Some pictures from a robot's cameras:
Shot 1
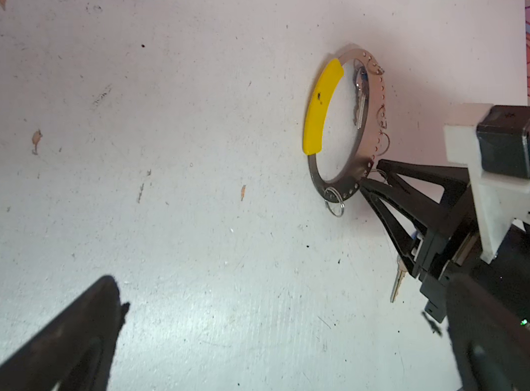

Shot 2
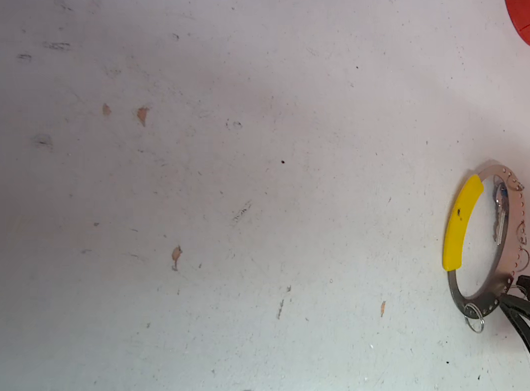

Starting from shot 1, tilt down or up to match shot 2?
up
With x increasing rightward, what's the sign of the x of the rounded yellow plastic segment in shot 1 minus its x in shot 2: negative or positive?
negative
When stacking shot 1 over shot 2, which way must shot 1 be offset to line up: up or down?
down
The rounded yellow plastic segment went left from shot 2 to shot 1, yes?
yes
